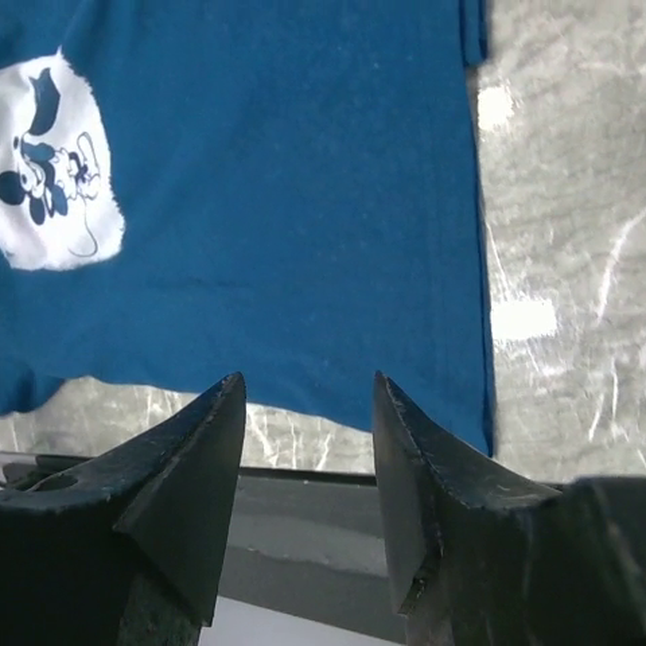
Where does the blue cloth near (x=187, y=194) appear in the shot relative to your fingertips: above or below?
In the shot, the blue cloth near (x=187, y=194) is above the fingertips.
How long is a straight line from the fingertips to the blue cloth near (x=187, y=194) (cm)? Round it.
I estimate 24 centimeters.
